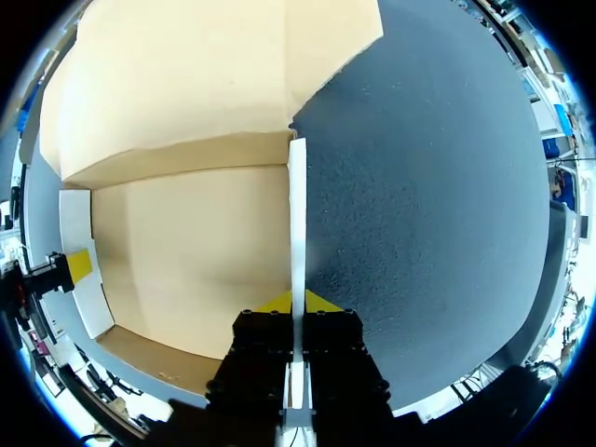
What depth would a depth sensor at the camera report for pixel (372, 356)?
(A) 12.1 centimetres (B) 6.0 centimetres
(A) 12.1 centimetres
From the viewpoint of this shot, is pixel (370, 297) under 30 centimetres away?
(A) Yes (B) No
(A) Yes
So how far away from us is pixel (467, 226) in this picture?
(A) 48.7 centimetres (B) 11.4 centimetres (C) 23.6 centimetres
(B) 11.4 centimetres
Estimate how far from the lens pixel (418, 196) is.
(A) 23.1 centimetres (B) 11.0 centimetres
(B) 11.0 centimetres
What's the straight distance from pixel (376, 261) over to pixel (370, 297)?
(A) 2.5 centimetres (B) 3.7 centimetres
(A) 2.5 centimetres
